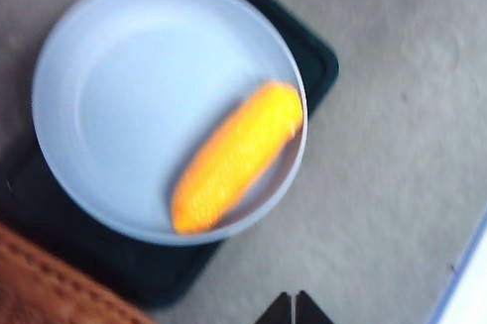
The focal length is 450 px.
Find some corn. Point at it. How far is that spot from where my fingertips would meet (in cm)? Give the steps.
Where the fingertips would meet: pixel (297, 303), depth ~ 12.3 cm
Corn: pixel (243, 146), depth ~ 34.3 cm
Forward = object depth - fingertip depth = 34.3 - 12.3 = 22.0 cm
Right of the fingertips ~ -4.0 cm
Down from the fingertips ~ -6.7 cm
Distance = sqrt(forward**2 + right**2 + down**2) = sqrt(22.0**2 + (-4.0)**2 + (-6.7)**2) = 23.3 cm
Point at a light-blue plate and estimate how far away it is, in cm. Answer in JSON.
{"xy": [146, 63], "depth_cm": 37.4}
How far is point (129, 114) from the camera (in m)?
0.36
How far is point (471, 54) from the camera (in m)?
0.46
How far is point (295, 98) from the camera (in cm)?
36.5
